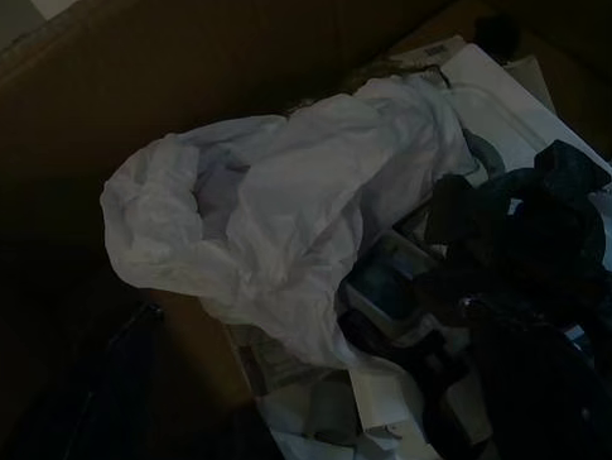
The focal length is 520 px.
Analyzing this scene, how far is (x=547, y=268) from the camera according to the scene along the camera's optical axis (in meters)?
0.26

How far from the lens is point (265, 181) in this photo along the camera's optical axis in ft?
0.89

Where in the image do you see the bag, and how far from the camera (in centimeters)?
(284, 214), 25.8 centimeters

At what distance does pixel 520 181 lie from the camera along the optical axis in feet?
0.89

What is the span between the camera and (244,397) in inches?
13.69

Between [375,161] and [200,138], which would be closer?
[375,161]

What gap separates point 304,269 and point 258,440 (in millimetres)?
111

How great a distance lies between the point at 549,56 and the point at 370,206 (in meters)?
0.24

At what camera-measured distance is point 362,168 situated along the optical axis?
26.2cm

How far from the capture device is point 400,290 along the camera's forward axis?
0.983 ft

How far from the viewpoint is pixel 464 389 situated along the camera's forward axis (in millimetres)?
301

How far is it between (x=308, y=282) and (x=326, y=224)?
1.37 inches

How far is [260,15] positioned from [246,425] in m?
0.26

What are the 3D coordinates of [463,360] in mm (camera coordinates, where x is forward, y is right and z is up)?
(301, 90, -75)

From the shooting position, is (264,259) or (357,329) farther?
(357,329)

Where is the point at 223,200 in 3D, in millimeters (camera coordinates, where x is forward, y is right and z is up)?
(311, -49, 18)

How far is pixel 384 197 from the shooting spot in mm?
293
